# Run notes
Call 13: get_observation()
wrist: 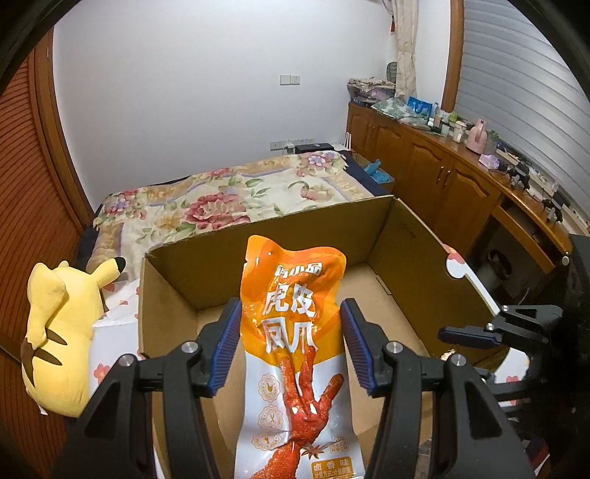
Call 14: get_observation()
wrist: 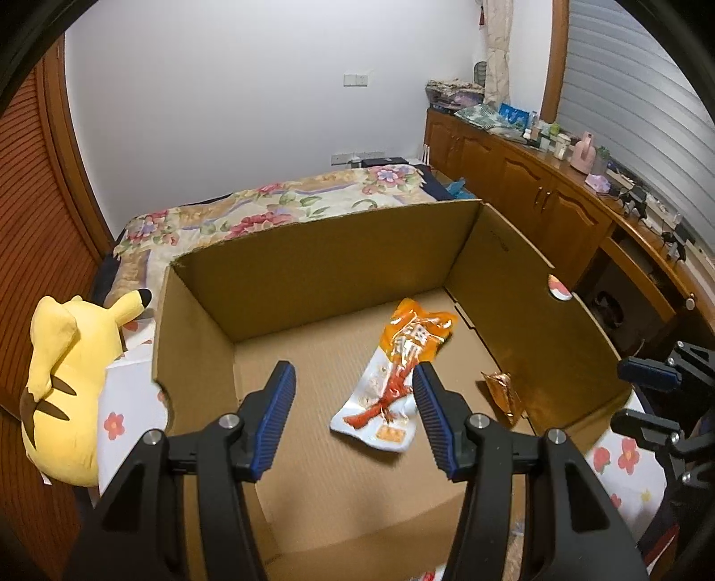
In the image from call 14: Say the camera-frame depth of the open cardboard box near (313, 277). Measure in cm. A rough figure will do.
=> 25 centimetres
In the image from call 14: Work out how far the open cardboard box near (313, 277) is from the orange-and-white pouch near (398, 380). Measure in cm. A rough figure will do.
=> 12 centimetres
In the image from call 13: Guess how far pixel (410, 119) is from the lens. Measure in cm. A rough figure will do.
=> 131 centimetres
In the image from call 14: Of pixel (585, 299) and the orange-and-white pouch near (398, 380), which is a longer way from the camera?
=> pixel (585, 299)
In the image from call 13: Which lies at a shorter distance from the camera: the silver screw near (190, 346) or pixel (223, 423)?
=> the silver screw near (190, 346)
